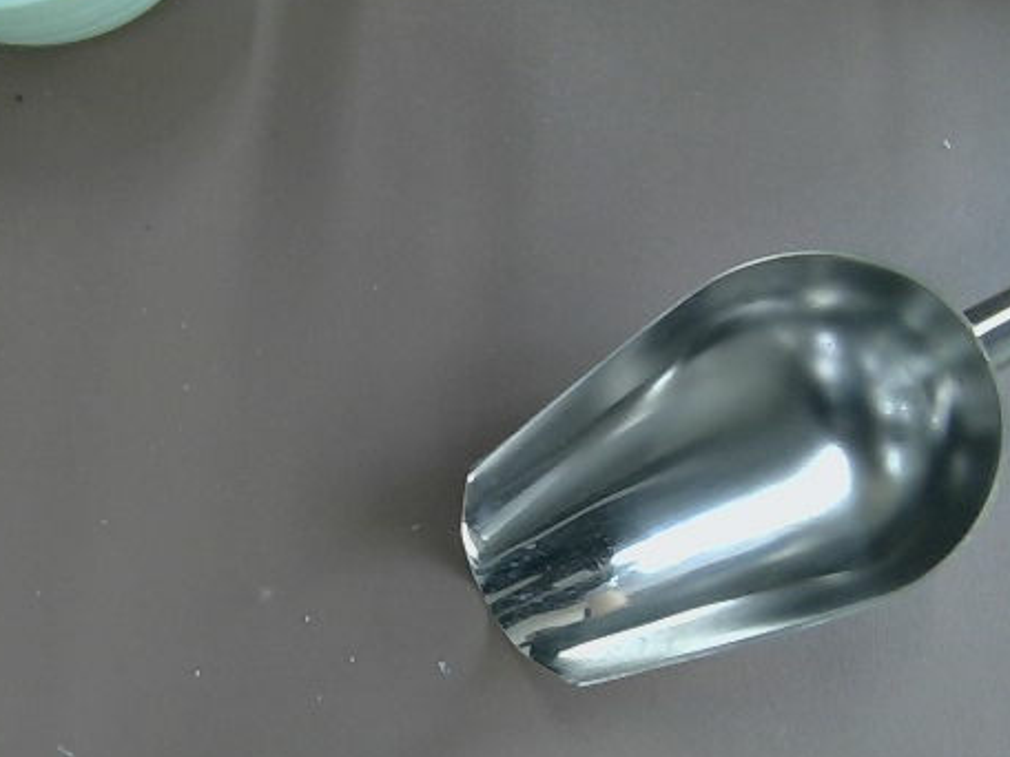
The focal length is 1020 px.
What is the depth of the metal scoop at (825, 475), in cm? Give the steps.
Physical size ≈ 9.6 cm
Endpoints: (762, 261), (863, 600)
Apparent size = √((863 - 762)² + (600 - 261)²) = 354 px
Depth = focal length × physical size / apparent size = 1020 × 9.6 / 354 = 27.7 cm
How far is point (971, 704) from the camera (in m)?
0.30
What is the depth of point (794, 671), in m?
0.30
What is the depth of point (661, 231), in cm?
32.0
